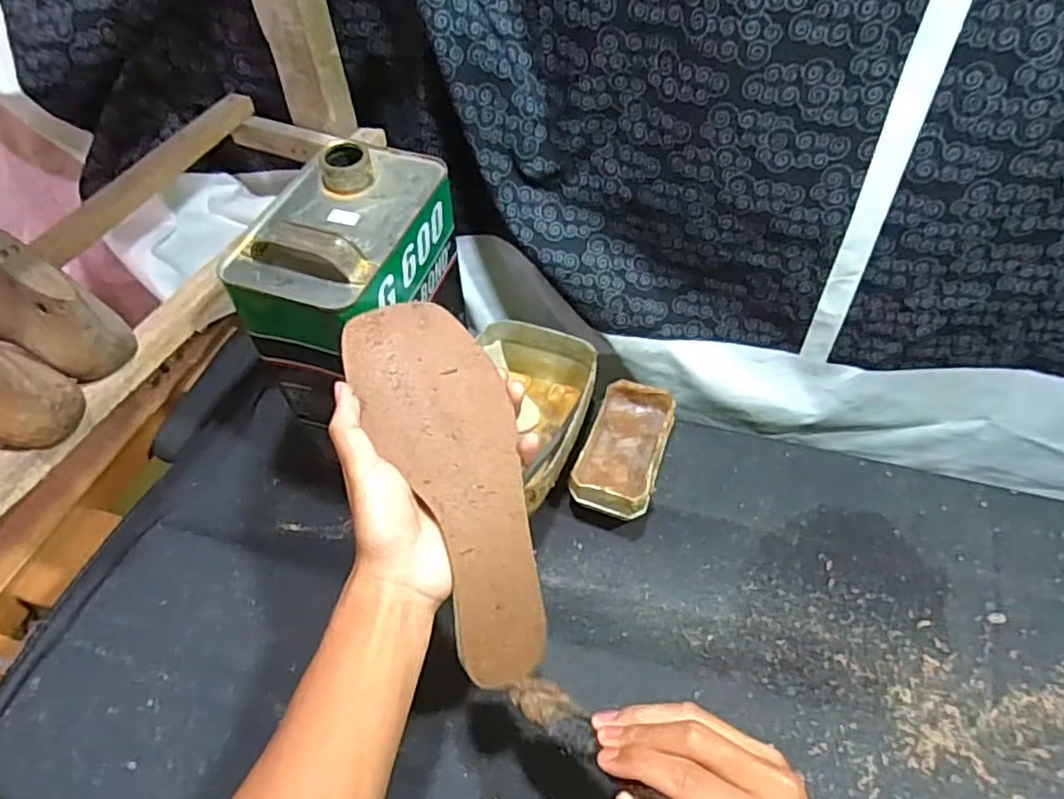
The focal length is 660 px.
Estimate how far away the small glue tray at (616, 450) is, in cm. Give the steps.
Endpoints: (644, 384), (603, 514)
Physical size ≈ 12.3 cm
Size in the image = √((644 − 603)² + (514 − 384)²) = 136 px
Depth = focal length × physical size ÷ size in the image = 660 × 12.3 ÷ 136 = 59.7 cm
